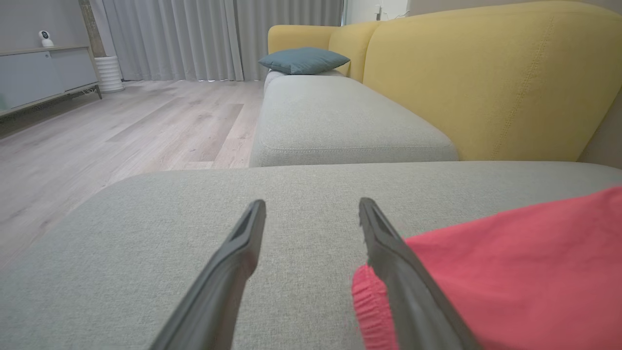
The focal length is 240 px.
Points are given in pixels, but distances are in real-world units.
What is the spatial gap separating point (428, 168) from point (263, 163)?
1.216 feet

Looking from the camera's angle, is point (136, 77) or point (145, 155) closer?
point (145, 155)

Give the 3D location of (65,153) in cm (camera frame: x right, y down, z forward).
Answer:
(-137.8, -17.9, 127.0)

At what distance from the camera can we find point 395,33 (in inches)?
42.81

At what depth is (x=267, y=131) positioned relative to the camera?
0.654m

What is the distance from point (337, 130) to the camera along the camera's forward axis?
24.71 inches

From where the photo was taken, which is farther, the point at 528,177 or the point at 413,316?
the point at 528,177

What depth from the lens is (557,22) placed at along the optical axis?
455mm

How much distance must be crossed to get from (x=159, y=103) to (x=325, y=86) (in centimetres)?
188.2

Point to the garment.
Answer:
[510, 272]

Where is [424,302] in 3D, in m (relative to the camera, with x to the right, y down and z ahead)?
(0.030, 0.031, 0.061)

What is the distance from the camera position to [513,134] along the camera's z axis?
0.561m

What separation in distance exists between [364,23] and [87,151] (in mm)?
1884

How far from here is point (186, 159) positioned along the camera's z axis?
1.238m

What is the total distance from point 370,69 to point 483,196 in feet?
4.125

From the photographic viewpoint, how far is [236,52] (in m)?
3.227

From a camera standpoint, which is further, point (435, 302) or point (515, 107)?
point (515, 107)

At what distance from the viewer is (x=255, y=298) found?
19.7cm
